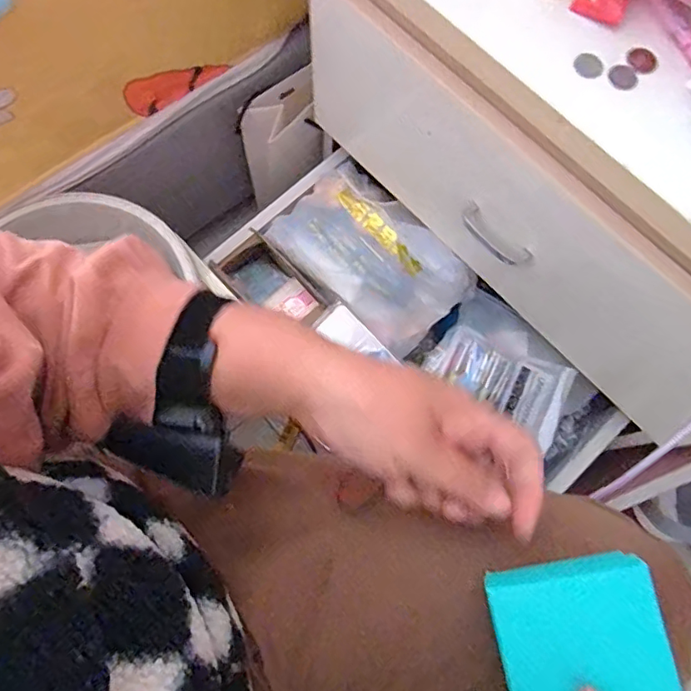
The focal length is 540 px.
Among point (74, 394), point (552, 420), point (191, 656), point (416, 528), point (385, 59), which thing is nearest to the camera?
point (191, 656)

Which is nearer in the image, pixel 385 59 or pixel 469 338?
pixel 469 338

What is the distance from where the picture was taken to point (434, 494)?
289 millimetres

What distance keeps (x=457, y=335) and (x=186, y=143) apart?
377 millimetres

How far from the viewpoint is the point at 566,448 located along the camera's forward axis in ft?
1.925

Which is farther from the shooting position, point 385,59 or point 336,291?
point 385,59

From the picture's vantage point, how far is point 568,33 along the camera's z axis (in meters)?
0.358

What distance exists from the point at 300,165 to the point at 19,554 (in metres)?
0.601

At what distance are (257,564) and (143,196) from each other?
0.462 m

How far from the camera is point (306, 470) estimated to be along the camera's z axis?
1.113 feet

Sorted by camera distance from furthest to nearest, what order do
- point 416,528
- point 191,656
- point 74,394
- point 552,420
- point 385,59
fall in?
point 385,59
point 552,420
point 416,528
point 74,394
point 191,656

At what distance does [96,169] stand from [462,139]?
1.410 ft

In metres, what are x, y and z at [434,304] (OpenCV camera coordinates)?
(0.097, -0.045, 0.585)

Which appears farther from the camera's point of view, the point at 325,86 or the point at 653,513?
the point at 325,86

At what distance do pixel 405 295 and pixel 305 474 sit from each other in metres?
0.289

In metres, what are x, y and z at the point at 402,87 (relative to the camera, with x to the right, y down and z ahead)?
(0.070, -0.315, 0.663)

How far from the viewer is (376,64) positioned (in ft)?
2.129

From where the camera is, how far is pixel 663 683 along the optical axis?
24.9cm

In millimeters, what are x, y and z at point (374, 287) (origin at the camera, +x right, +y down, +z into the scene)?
(31, -61, 575)

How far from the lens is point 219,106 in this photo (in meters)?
0.615

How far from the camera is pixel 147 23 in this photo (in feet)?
1.617

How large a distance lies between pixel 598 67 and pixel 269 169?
417mm

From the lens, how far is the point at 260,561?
32.8 cm
